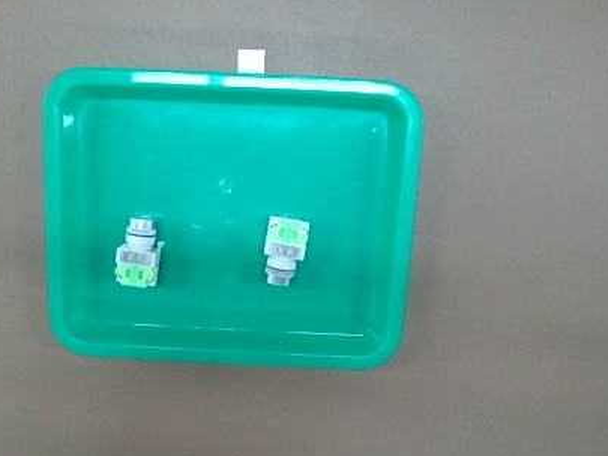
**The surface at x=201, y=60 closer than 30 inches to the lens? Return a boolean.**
true

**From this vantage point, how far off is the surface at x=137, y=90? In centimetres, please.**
51.5 centimetres

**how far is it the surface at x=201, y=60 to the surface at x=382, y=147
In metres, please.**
0.183 metres

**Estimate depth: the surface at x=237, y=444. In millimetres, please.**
588 millimetres

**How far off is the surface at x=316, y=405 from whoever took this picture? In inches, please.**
23.1 inches

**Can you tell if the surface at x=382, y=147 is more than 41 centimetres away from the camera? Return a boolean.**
true

